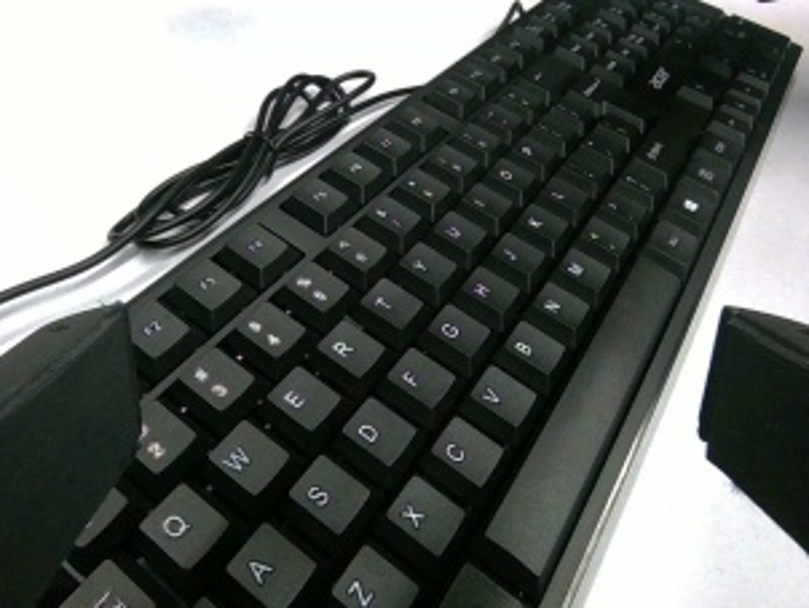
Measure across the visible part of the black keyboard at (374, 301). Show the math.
Actual size ≈ 13.0 cm
Opposite edges: (219, 236), (646, 417)
Size in pixels = √((646 − 219)² + (417 − 236)²) = 464 px
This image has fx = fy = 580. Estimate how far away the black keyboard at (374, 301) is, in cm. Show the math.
Distance = focal length × actual size ÷ size in pixels = 580 × 13.0 ÷ 464 = 16.2 cm
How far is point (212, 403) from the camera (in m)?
0.136
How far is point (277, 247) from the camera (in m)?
0.168
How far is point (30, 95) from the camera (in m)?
0.235
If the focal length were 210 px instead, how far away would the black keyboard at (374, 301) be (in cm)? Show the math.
Distance = focal length × actual size ÷ size in pixels = 210 × 13.0 ÷ 464 = 5.9 cm
